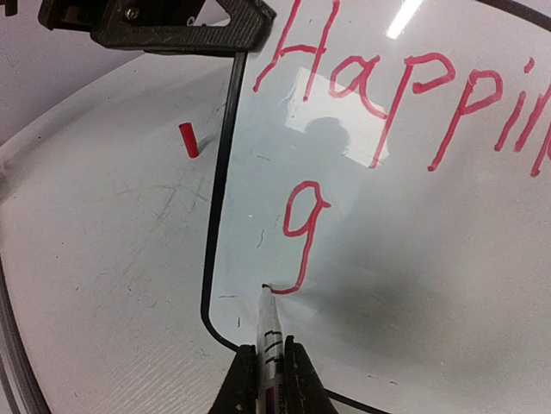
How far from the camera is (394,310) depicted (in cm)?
11.7

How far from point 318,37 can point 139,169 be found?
0.835 feet

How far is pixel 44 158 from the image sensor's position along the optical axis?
0.329m

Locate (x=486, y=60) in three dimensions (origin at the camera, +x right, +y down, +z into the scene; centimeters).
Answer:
(7.6, -5.1, 7.5)

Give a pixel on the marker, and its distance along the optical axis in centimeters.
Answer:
(267, 315), 11.2 centimeters

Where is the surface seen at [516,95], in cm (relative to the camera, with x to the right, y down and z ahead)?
(8.7, -3.9, 7.4)

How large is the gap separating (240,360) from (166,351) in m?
0.141

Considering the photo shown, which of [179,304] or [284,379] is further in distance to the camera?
[179,304]

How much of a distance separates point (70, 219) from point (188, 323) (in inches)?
7.00

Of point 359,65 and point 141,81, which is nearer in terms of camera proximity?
point 359,65

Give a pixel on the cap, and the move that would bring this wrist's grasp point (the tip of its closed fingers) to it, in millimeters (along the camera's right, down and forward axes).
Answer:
(188, 141), offset (-84, -118, 193)

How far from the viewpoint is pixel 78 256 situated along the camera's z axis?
9.37 inches

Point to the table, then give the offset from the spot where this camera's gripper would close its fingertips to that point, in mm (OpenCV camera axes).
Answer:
(103, 259), offset (-151, -5, 142)

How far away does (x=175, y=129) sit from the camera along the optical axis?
0.333 metres

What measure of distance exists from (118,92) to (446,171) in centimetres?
46.5

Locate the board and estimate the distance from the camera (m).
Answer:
(413, 285), 0.110 m

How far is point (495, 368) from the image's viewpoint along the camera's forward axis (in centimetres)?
10.0

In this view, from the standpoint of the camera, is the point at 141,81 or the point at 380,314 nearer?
the point at 380,314

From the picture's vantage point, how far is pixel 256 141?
0.123m

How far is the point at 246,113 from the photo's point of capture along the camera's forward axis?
0.121m

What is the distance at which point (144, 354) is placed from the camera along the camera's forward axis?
188 mm
